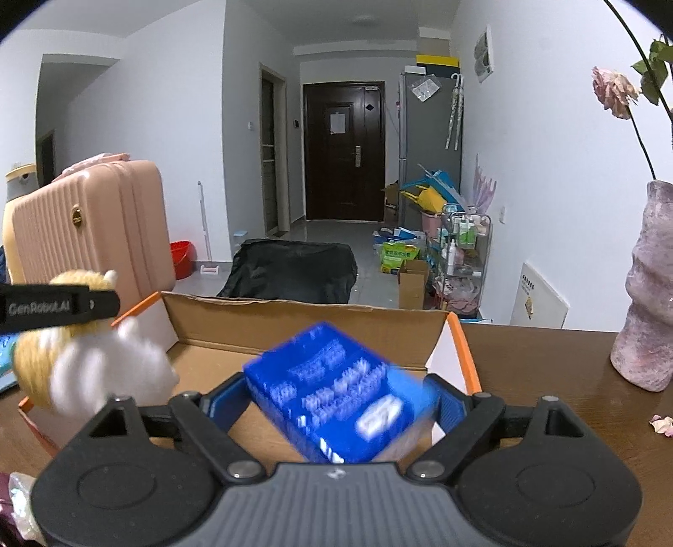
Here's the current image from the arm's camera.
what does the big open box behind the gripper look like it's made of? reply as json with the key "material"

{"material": "cardboard"}

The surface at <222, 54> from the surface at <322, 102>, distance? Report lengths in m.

The distance from the surface at <222, 54> to the surface at <322, 102> is 2.28 metres.

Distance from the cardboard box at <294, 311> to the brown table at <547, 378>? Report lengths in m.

A straight line from the brown table at <547, 378> to the cardboard box at <294, 311> would be 0.29 metres long.

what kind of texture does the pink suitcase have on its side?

it has raised ribs running up and down its side.

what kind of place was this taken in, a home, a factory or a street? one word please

home

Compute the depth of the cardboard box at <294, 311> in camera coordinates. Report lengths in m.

Relative to the camera, the cardboard box at <294, 311> sits at a depth of 0.31 metres.

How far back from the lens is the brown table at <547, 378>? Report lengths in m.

As far as I can tell, the brown table at <547, 378> is 0.28 metres from the camera.

